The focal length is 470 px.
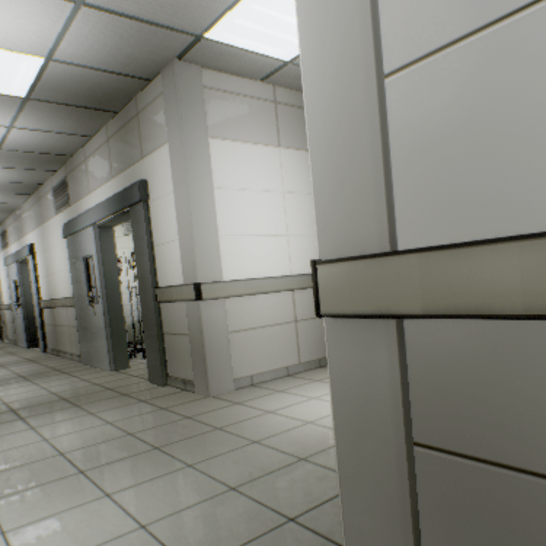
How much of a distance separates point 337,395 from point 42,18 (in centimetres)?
392

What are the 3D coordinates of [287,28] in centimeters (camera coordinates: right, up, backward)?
(14, 213, -427)

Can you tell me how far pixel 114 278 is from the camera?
6.95 m

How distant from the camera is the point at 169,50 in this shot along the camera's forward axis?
4.50 meters

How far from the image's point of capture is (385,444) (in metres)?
1.30

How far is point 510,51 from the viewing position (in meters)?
1.01

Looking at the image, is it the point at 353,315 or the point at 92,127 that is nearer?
the point at 353,315

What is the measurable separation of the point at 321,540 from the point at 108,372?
18.5 ft

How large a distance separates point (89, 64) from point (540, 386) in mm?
4875

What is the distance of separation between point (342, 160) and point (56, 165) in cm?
765

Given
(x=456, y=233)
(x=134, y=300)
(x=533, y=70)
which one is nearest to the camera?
(x=533, y=70)

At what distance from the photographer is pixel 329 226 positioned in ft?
4.70

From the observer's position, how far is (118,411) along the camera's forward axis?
4.43 meters

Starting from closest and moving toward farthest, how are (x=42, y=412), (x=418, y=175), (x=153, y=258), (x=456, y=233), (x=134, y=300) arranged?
(x=456, y=233) < (x=418, y=175) < (x=42, y=412) < (x=153, y=258) < (x=134, y=300)

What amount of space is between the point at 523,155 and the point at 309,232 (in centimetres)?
463

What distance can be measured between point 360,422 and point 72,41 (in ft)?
13.9

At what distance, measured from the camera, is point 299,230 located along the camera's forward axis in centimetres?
552

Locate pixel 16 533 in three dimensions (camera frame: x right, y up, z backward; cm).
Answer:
(-123, -127, -223)

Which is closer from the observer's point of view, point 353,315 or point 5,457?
point 353,315

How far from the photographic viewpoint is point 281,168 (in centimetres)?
543

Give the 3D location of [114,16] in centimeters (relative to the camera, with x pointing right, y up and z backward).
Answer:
(-124, 200, -392)

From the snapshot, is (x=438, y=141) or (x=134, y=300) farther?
(x=134, y=300)

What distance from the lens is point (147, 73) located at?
16.2ft
